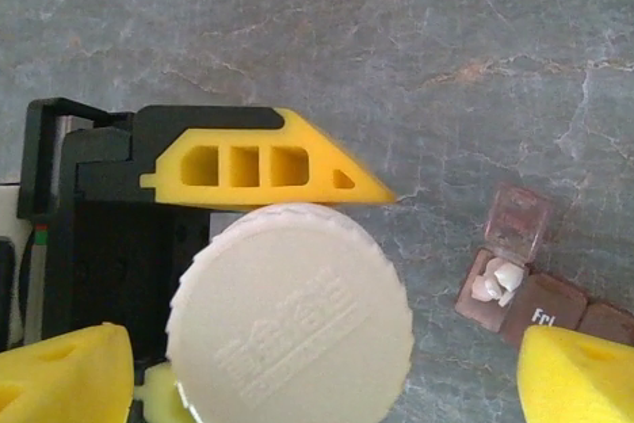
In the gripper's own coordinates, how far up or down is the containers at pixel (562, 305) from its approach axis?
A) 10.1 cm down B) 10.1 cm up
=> A
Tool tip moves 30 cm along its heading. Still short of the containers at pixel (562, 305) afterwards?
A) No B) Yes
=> A
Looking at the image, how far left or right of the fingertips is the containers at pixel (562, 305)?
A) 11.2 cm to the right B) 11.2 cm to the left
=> A
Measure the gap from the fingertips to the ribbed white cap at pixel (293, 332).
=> 1.0 cm
